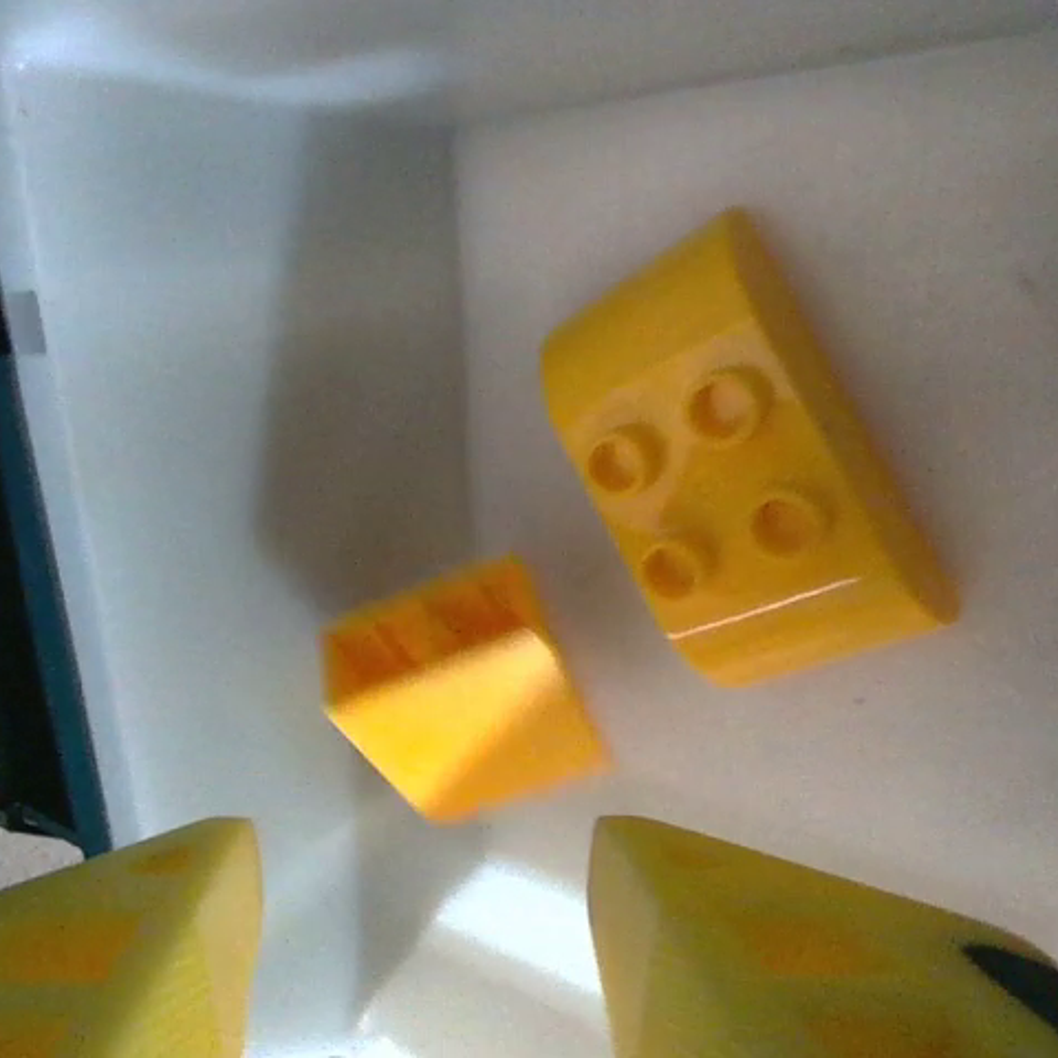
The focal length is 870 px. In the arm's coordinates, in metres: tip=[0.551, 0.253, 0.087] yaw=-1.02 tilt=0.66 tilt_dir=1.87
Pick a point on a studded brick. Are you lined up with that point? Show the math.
Studded brick: pixel (739, 519)
Spot straight below the gripper: (569, 729)
Gap right in the picture ≈ 0.017 m
Gap up in the picture ≈ 0.031 m
Picture right, in the arm's axes = (cos(yaw), sin(yaw)) = (cos(-1.02), sin(-1.02)) = (0.523, -0.852)
Picture up, in the arm's axes = (-sin(yaw), cos(yaw)) = (0.852, 0.523)
Move = gap right × picture right + gap up × picture up = 0.017 × (0.523, -0.852) + 0.031 × (0.852, 0.523) = (0.035, 0.002) m
New position = tip + move = (0.551, 0.253) + (0.035, 0.002) = (0.586, 0.255) m
Distance to move = √(0.035² + 0.002²) = 0.035 m
Lined up (within 0.02 m)? 0.035 ≥ 0.02, so no
